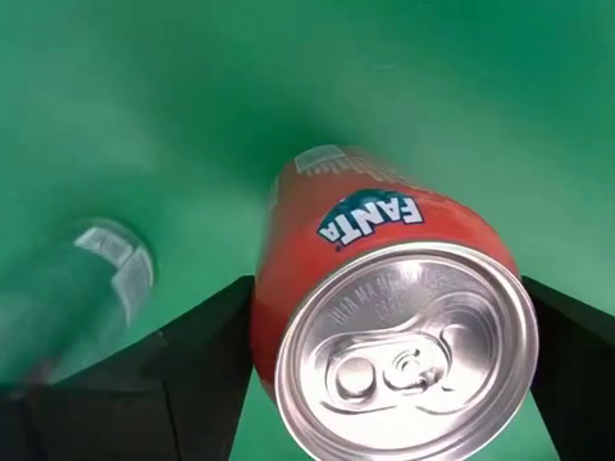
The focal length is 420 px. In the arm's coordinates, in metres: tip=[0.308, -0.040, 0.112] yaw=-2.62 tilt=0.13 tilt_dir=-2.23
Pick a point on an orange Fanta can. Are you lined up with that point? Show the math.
Orange Fanta can: pixel (388, 322)
Going straight down, the gripper lands at: (394, 298)
Error right in the image ≈ -0.007 m
Error up in the image ≈ 0.010 m (measured in the arm's xy plane; from this camera angle, the point appears below the landing spot)
Image right, in the arm's axes = (cos(yaw), sin(yaw)) = (cos(-2.62), sin(-2.62)) = (-0.867, -0.498)
Image up, in the arm's axes = (-sin(yaw), cos(yaw)) = (0.498, -0.867)
Move = error right × image right + error up × image up = -0.007 × (-0.867, -0.498) + 0.010 × (0.498, -0.867) = (0.011, -0.005) m
Goal = tip + move = (0.308, -0.040) + (0.011, -0.005) = (0.319, -0.045) m
Distance to move = √(0.011² + (-0.005)²) = 0.012 m
Lined up (within 0.02 m)? 0.012 < 0.02, so yes
